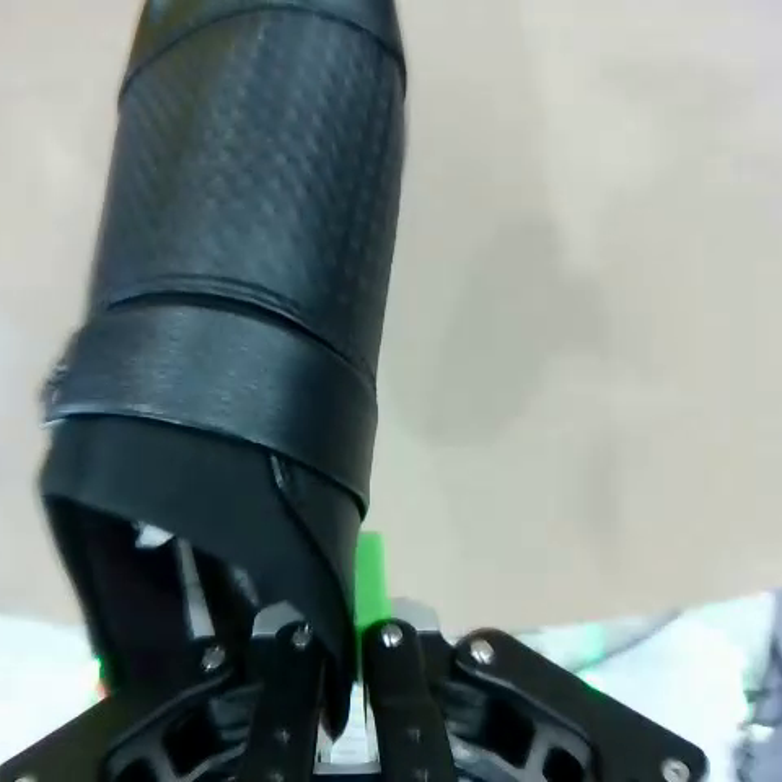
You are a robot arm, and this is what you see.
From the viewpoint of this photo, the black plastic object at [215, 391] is 9.1 centimetres away.
